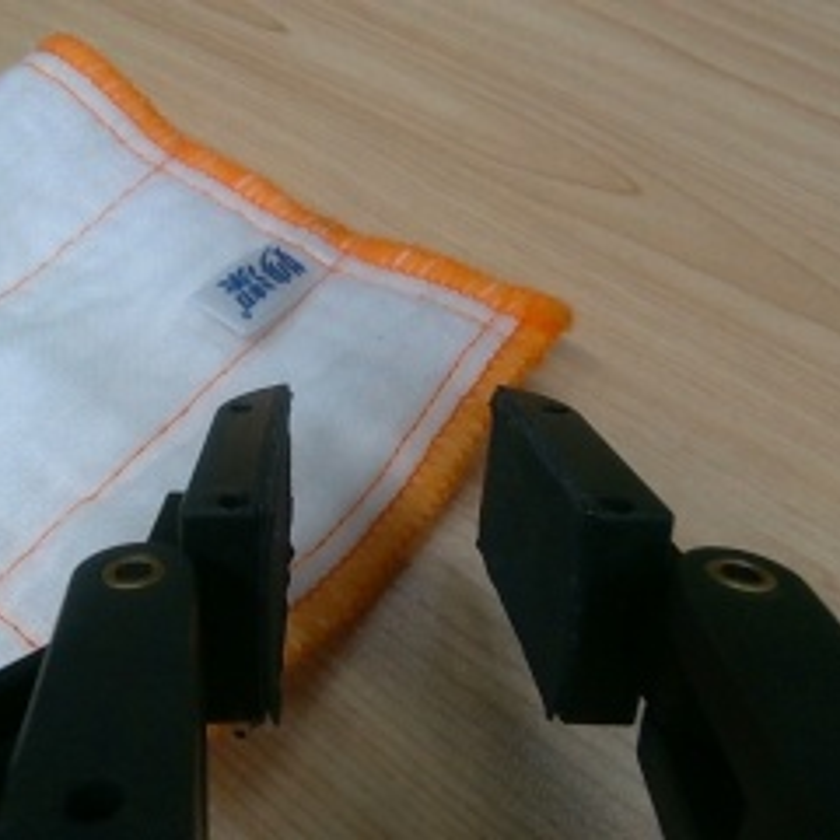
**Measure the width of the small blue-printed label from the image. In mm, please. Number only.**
13

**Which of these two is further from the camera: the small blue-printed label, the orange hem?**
small blue-printed label

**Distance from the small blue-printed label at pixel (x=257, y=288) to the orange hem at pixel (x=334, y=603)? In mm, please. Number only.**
62

